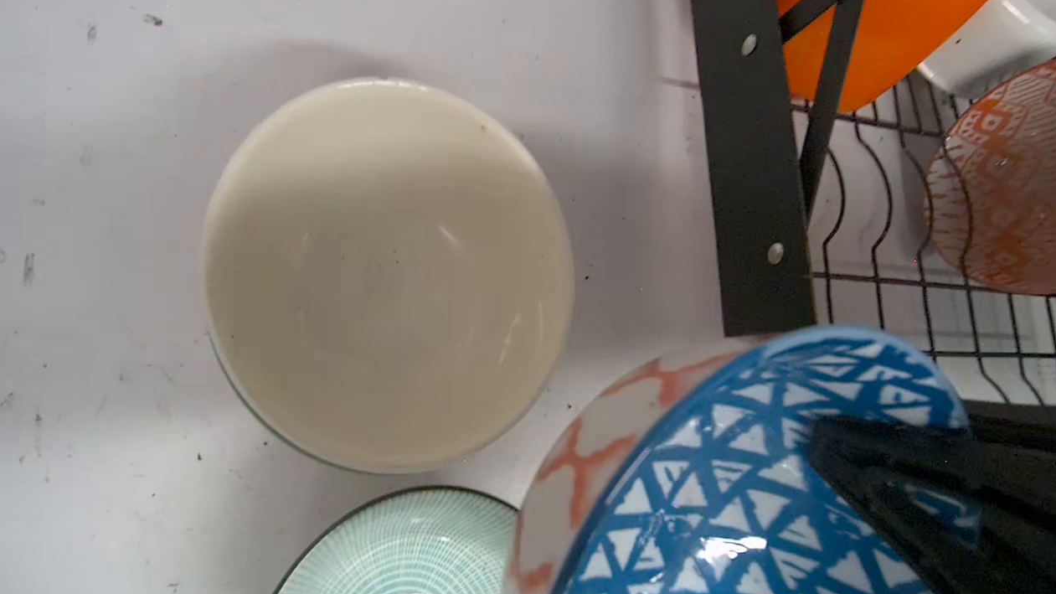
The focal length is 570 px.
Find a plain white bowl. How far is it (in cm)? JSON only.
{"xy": [388, 240], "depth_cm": 22.7}
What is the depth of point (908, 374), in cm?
11.5
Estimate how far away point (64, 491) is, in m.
0.20
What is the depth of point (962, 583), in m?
0.12
